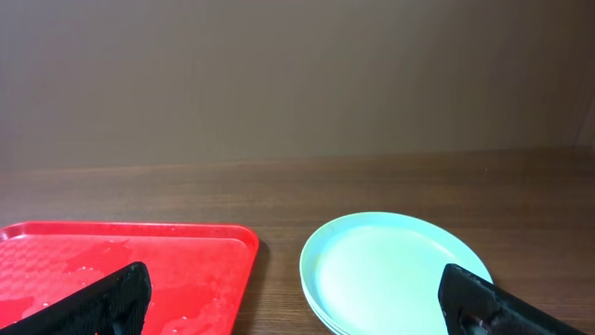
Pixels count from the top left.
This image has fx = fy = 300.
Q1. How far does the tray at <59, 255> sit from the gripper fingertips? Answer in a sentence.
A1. The fingertips are 44.1cm from the tray at <59, 255>.

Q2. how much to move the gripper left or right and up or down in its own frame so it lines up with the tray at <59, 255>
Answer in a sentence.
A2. It's 31.3cm to the left and 20.0cm down.

